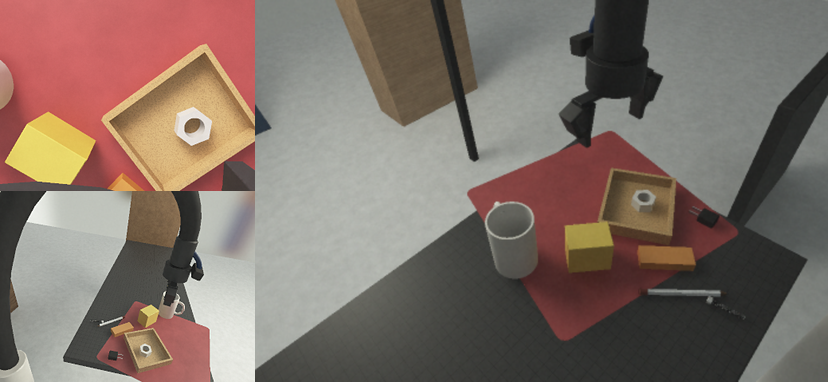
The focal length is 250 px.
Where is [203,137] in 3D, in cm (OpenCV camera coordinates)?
(9.1, 5.1, 29.0)

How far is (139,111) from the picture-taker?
0.31 m

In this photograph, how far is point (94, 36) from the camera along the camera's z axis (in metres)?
0.30

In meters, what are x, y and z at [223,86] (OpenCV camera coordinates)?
(0.115, -0.011, 0.296)

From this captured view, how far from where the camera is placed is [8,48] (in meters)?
0.30

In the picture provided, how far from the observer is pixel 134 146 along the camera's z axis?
0.31 meters

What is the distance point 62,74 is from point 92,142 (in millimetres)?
93

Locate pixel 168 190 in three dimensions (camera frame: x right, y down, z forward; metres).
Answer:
(0.051, 0.119, 0.300)

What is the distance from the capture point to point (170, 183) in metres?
0.31

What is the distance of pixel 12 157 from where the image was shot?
0.829 ft

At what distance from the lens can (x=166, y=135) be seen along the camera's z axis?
31.1 cm

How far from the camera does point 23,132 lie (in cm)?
24.9

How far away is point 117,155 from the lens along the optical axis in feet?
1.05
